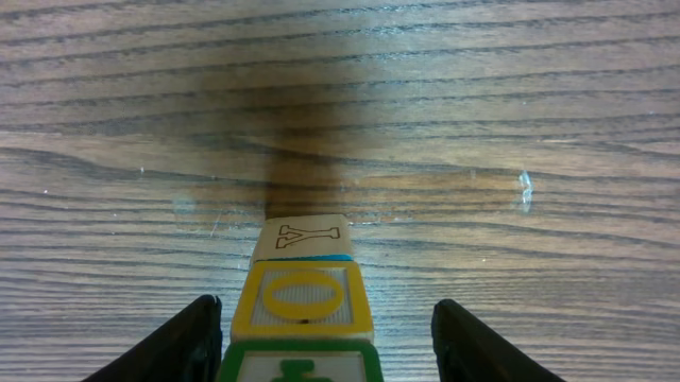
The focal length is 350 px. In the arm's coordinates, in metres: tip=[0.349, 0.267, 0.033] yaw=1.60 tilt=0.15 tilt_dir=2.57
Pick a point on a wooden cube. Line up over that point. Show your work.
Wooden cube: pixel (303, 301)
Going straight down, the gripper lands at: (328, 250)
Error right in the image ≈ -0.009 m
Error up in the image ≈ 0.014 m (measured parallel to the ground, though from here the point appears below the landing spot)
Image right, in the arm's axes = (cos(yaw), sin(yaw)) = (cos(1.60), sin(1.60)) = (-0.029, 1.000)
Image up, in the arm's axes = (-sin(yaw), cos(yaw)) = (-1.000, -0.029)
Move = error right × image right + error up × image up = -0.009 × (-0.029, 1.000) + 0.014 × (-1.000, -0.029) = (-0.014, -0.009) m
Goal = tip + move = (0.349, 0.267) + (-0.014, -0.009) = (0.335, 0.258) m
Distance to move = √((-0.014)² + (-0.009)²) = 0.017 m
Lined up already (within 0.02 m)? 0.017 < 0.02, so yes
